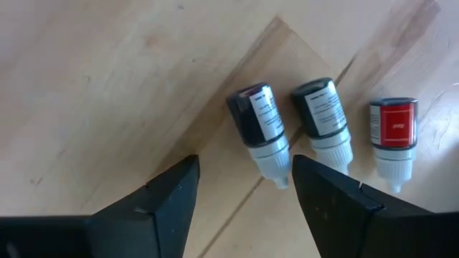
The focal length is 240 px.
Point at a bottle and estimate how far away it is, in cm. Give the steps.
Position in the image: (314, 96)
Edges: (307, 135), (345, 122)
Size in pixels = sqrt((345 - 307)**2 + (135 - 122)**2) = 40 px
True size ~ 1.7 cm
Distance from the camera = focal length * true size / size in pixels = 240 * 1.7 / 40 = 10.2 cm
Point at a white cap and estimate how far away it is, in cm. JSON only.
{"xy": [270, 155], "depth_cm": 9.7}
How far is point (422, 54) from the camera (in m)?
0.123
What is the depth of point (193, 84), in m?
0.102
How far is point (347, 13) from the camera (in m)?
0.112
